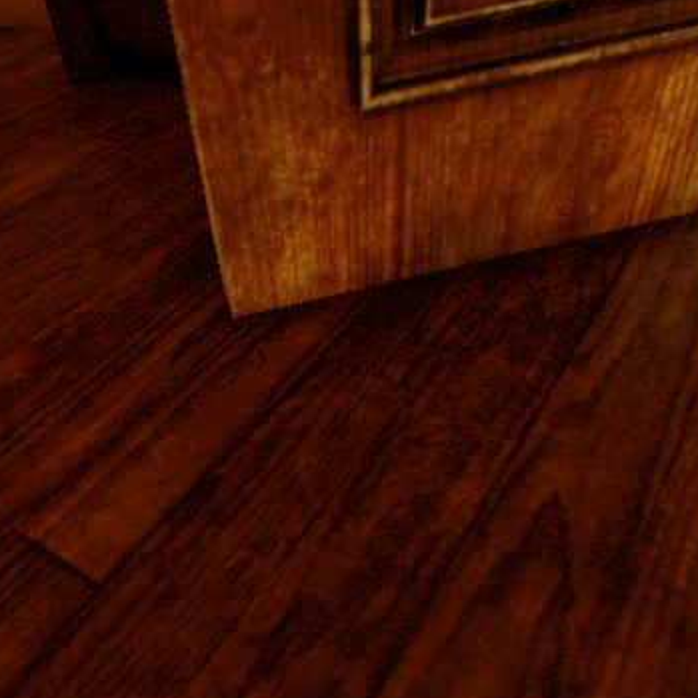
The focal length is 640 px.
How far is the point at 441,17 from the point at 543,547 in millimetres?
581

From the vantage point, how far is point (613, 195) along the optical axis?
101cm

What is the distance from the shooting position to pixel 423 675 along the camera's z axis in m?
0.50

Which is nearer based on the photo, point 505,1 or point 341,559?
point 341,559

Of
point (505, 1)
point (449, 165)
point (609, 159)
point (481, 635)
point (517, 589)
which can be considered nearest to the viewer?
point (481, 635)

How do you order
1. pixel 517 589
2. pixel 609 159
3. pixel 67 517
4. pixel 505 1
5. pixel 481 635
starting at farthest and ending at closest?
pixel 609 159 > pixel 505 1 > pixel 67 517 > pixel 517 589 > pixel 481 635

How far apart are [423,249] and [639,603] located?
559 mm

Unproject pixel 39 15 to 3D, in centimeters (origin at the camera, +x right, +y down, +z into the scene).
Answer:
(-120, -126, 252)

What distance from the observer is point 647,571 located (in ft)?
1.90

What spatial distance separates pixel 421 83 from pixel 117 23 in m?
1.27

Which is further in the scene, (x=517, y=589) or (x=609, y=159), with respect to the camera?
(x=609, y=159)

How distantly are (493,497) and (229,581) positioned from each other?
10.9 inches

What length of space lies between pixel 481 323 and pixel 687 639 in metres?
0.46

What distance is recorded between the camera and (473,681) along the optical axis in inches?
19.6

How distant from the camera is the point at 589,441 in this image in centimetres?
71

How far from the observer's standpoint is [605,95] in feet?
3.01

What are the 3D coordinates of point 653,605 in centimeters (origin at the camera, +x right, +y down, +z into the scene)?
(25, 22, 55)

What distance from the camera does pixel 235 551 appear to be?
0.60 metres

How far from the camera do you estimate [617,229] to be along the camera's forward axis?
1.05 m

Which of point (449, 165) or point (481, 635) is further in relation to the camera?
point (449, 165)

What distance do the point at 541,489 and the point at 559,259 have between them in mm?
446

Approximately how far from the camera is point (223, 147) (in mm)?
788

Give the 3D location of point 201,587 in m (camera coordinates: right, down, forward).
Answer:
(-0.14, 0.23, 0.57)
